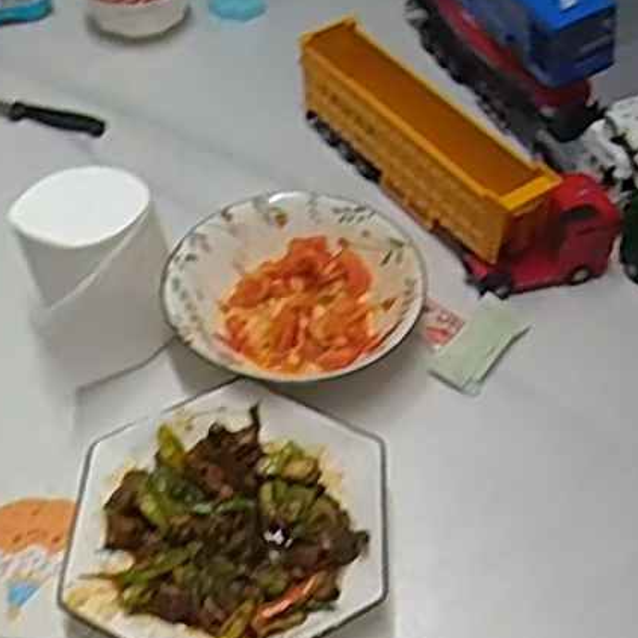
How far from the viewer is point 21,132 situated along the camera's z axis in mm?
924

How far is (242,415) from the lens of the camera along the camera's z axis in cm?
66.8

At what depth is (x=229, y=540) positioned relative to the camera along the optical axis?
60.4 cm

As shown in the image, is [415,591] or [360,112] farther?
[360,112]

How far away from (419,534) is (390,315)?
0.574 feet

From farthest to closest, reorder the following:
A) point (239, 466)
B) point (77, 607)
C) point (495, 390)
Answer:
point (495, 390), point (239, 466), point (77, 607)

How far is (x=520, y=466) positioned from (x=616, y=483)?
0.234ft

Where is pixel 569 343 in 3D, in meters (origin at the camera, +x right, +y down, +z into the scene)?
(0.202, 0.020, 0.746)

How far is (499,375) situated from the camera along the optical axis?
0.714m

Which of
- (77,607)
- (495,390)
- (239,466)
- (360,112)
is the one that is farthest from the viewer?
(360,112)

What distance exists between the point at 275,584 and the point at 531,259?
340 mm

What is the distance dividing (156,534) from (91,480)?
0.059m

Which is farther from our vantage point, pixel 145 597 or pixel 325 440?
pixel 325 440

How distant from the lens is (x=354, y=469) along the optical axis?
635mm

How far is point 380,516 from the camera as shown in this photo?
61.0 centimetres

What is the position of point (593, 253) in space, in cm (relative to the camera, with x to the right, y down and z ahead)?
(22.6, -5.4, 76.2)

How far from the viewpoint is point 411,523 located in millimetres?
631

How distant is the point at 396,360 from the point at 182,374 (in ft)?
0.535

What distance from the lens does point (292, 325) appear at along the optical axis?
0.720m

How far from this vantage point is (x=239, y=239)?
0.766 meters

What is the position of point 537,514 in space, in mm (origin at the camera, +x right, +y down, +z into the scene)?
(153, 137, 646)

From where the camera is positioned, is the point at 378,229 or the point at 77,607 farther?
the point at 378,229

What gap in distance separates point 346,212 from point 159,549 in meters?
0.310
